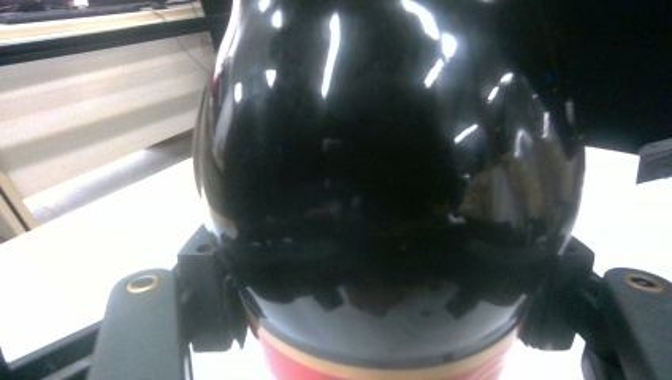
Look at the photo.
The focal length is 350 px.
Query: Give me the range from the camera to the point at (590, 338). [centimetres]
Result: Roughly 6.8 cm.
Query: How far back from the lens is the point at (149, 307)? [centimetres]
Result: Roughly 6.2 cm.
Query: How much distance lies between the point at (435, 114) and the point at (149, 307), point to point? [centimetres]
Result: Roughly 6.0 cm.
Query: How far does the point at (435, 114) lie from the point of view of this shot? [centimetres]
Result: Roughly 5.2 cm.
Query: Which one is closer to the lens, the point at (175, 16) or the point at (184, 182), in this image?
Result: The point at (184, 182).
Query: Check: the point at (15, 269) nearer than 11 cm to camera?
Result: No.
